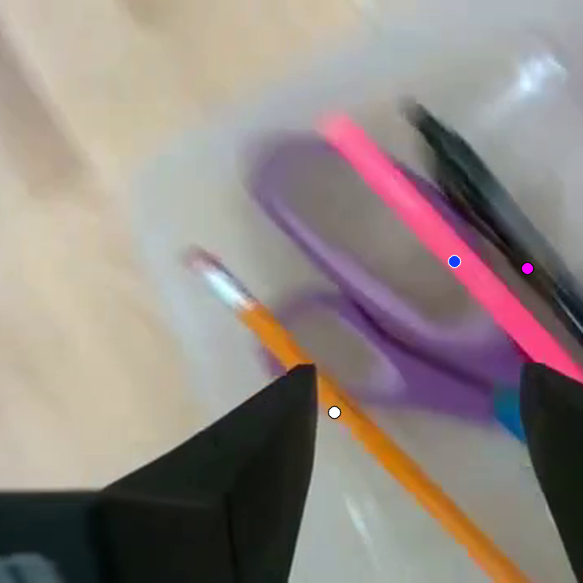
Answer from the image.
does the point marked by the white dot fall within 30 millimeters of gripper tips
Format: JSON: {"estimate": false}
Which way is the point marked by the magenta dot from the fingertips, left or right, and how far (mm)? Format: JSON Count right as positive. {"right_mm": 33}
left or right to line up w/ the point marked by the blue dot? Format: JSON {"estimate": "right"}
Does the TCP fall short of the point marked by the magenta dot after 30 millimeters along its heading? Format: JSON {"estimate": true}
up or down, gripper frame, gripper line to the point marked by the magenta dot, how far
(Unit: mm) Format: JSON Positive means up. {"up_mm": 12}
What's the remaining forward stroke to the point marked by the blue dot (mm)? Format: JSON {"estimate_mm": 36}
